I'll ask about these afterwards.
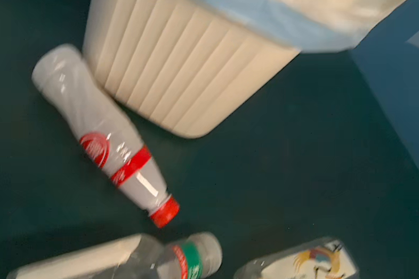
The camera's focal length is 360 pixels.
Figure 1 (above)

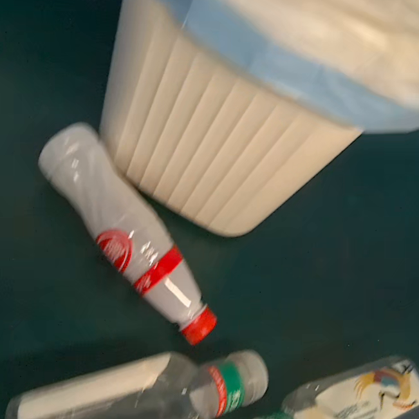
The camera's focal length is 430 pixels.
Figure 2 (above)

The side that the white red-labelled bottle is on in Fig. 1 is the left.
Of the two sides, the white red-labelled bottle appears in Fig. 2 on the left.
